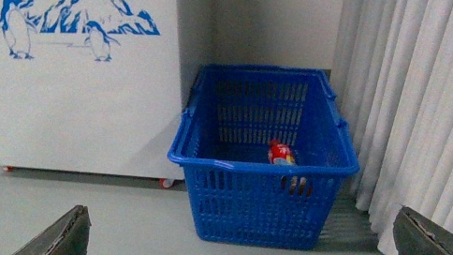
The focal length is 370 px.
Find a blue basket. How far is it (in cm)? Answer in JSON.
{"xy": [255, 207], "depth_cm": 75.5}
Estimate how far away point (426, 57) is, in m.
0.598
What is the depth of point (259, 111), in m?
1.050
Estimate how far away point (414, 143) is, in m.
0.660
